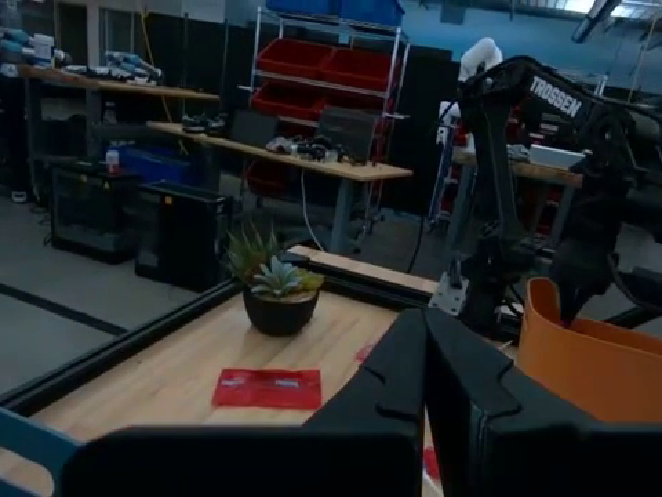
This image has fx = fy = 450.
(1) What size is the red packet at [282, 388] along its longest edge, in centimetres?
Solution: About 11.1 centimetres
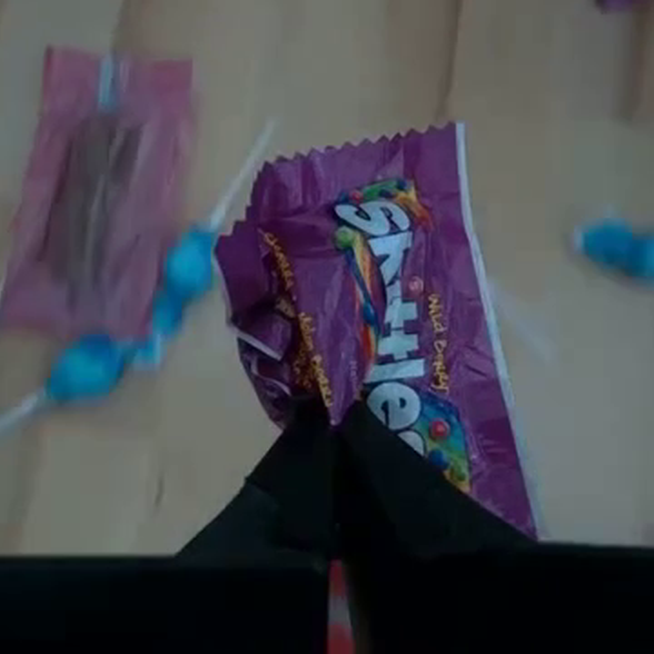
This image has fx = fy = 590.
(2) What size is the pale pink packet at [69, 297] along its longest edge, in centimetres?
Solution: About 11.2 centimetres
